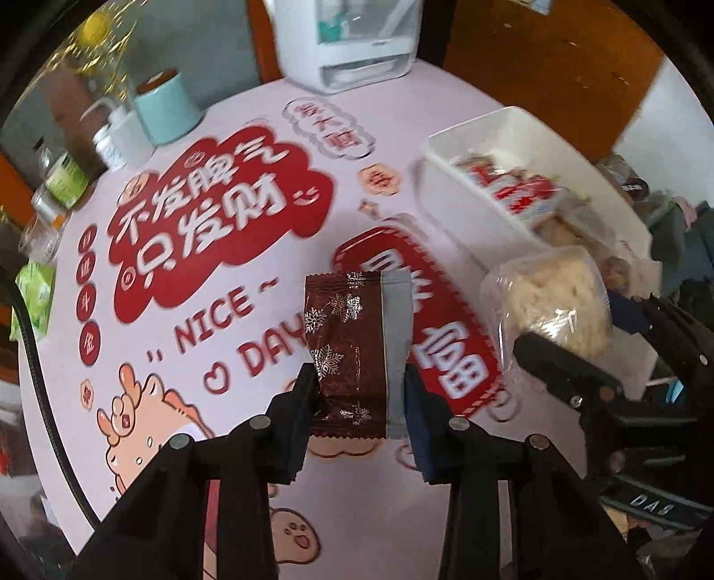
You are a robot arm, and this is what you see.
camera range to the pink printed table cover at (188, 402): 21.5 centimetres
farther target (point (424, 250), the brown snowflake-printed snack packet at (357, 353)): point (424, 250)
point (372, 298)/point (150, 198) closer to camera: point (372, 298)
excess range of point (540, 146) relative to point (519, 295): 17.4 centimetres
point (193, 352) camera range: 23.3 centimetres
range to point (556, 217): 25.6 centimetres
